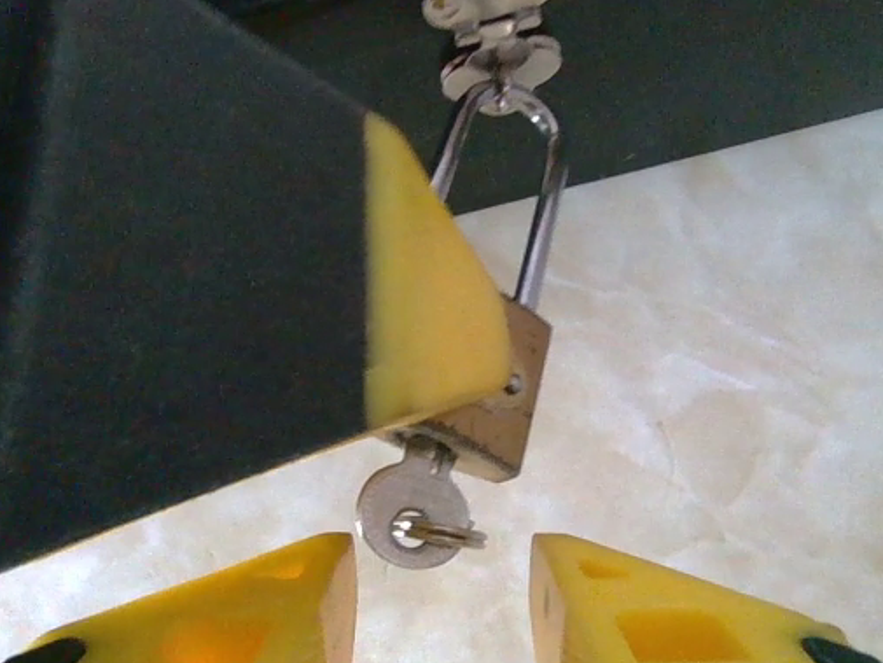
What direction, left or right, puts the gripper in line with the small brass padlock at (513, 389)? right
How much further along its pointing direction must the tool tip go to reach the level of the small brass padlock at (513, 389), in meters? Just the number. 0.018
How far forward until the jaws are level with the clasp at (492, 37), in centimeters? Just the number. 6.0
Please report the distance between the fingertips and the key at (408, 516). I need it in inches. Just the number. 0.3
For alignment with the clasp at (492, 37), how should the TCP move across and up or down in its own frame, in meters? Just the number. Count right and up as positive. 0.009, 0.063
